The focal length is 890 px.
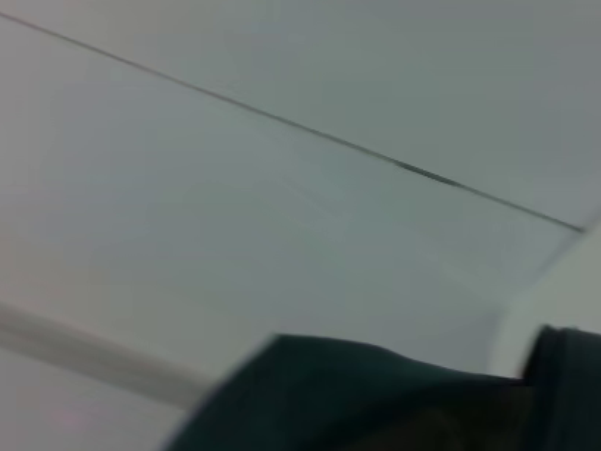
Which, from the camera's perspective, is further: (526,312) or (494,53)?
(526,312)

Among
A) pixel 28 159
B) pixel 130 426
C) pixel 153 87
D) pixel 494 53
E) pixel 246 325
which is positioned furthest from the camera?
pixel 130 426

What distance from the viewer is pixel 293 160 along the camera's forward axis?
2.189 ft

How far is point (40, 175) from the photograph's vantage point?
0.826 meters

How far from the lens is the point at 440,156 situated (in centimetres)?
60.4

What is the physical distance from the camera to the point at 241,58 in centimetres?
57.4

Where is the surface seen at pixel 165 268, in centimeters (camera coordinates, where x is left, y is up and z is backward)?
(13.9, -4.4, -92.8)

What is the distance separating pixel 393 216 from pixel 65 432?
30.87 inches

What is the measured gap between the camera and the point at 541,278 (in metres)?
0.708

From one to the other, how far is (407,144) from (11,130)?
35.2 cm

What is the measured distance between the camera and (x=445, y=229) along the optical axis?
0.687m

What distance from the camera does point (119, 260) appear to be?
0.951 m

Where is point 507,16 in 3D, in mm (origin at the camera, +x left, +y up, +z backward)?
(-110, 111, -471)

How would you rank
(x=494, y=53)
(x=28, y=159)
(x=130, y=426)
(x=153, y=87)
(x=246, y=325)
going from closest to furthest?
(x=494, y=53), (x=153, y=87), (x=28, y=159), (x=246, y=325), (x=130, y=426)

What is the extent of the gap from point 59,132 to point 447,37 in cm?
37.1

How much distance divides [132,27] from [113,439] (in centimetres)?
84.7

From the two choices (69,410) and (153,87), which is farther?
(69,410)

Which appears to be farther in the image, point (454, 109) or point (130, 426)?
point (130, 426)

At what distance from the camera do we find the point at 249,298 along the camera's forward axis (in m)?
0.931

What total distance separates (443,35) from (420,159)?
0.130 metres

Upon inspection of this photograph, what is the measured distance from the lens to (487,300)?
2.524 feet

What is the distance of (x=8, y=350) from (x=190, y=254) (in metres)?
0.550

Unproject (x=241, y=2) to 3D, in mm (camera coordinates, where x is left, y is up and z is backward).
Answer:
(34, 130, -527)
